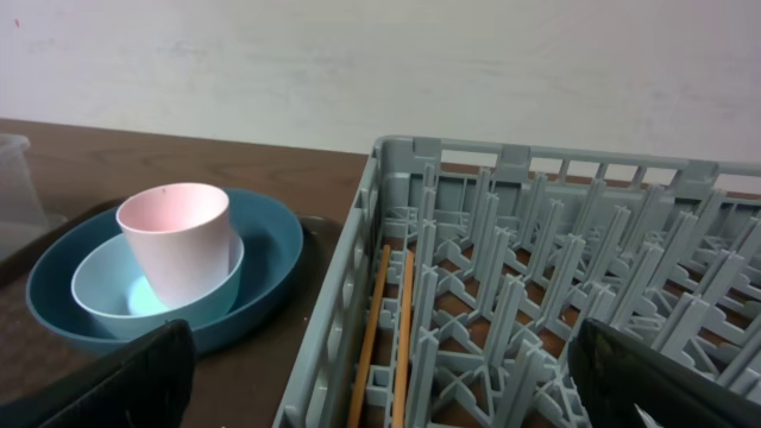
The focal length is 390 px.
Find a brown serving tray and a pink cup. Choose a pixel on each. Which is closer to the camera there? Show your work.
Brown serving tray: pixel (241, 373), depth ≈ 27.0 cm
Pink cup: pixel (173, 219), depth ≈ 31.4 cm
Compare the depths: 27.0 < 31.4
Closer to the camera: brown serving tray
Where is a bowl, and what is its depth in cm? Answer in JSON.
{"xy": [112, 290], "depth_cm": 30.5}
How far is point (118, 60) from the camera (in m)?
0.613
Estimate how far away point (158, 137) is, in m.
0.654
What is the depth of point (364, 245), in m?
0.301
